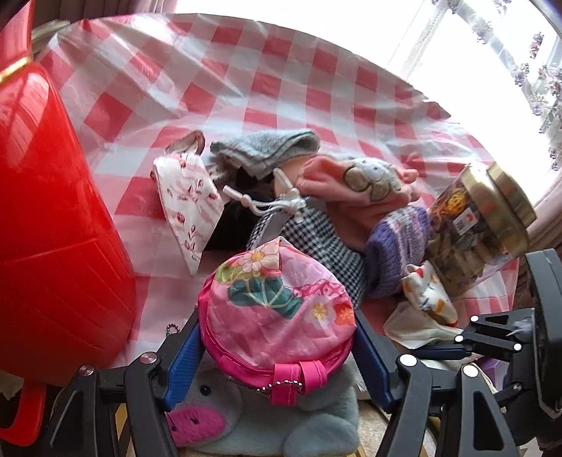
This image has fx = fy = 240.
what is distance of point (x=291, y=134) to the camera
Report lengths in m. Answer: Approx. 0.224 metres
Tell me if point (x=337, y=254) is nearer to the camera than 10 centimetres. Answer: No
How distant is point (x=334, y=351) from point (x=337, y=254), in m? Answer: Approx. 0.106 metres
